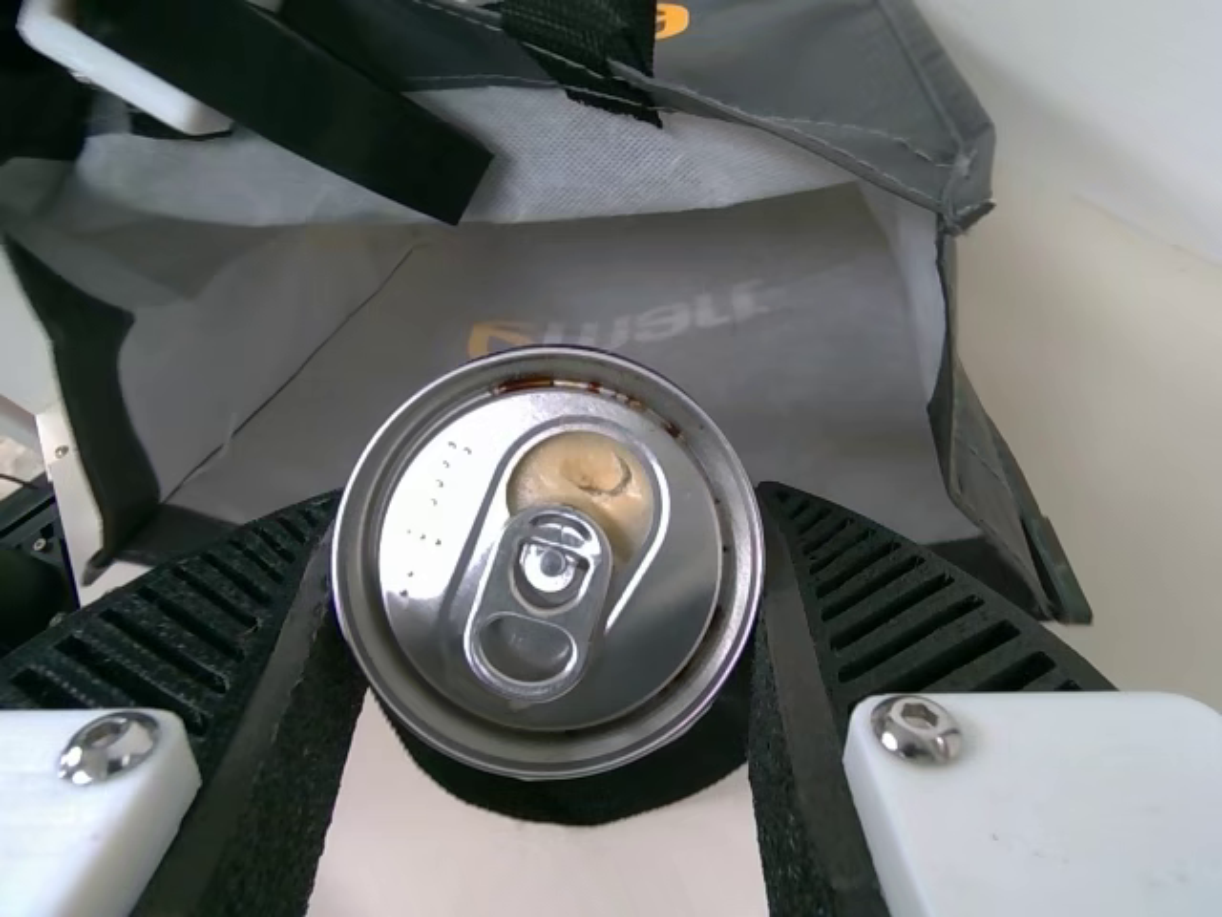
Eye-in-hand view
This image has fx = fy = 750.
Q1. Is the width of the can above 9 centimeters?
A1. no

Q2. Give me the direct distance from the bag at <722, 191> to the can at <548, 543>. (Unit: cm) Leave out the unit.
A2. 14.3

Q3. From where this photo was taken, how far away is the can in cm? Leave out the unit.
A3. 9.4

